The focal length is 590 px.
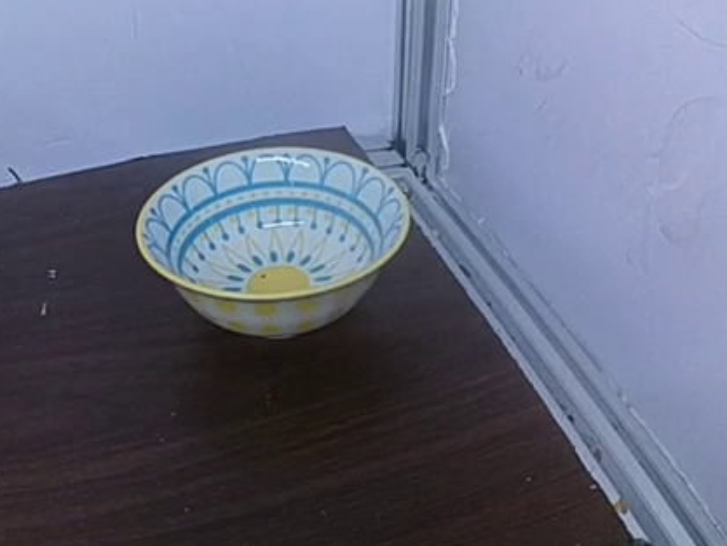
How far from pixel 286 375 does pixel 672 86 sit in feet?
0.714

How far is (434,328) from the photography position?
0.927ft

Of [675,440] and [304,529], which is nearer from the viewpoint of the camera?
[304,529]

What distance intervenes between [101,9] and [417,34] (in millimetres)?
234

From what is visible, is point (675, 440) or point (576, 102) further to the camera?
point (576, 102)

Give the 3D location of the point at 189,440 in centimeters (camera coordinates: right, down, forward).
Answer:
(-7.1, 6.8, 22.7)

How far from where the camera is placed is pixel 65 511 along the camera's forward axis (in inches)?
7.72

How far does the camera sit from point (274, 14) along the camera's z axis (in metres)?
0.403

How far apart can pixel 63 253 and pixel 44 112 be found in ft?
0.435

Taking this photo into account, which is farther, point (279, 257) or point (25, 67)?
point (25, 67)

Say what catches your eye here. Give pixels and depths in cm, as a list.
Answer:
- patterned bowl (276, 238): 30.7 cm

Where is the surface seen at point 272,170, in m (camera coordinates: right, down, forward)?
(-0.048, -0.054, 0.307)

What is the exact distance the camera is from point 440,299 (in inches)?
11.74

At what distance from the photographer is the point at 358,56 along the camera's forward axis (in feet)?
1.450

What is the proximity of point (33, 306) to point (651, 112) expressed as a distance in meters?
0.331

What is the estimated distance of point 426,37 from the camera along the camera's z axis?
42.5 centimetres

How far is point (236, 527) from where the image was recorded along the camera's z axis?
198 millimetres

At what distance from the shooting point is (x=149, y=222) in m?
0.257
